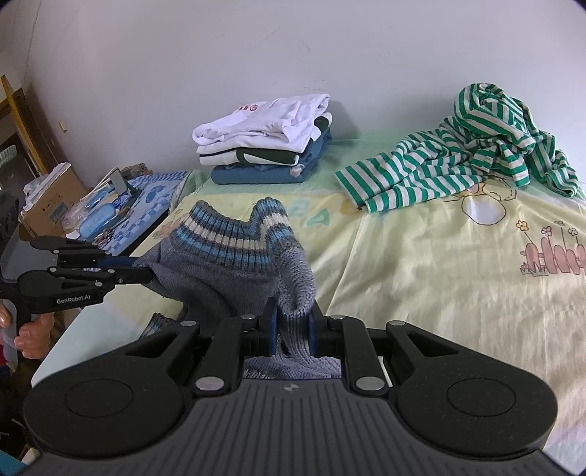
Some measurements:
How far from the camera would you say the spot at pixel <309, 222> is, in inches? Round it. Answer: 16in or so.
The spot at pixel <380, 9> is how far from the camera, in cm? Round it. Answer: Around 35cm.
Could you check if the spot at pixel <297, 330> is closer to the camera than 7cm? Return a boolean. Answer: false
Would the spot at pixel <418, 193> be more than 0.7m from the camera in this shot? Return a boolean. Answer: false
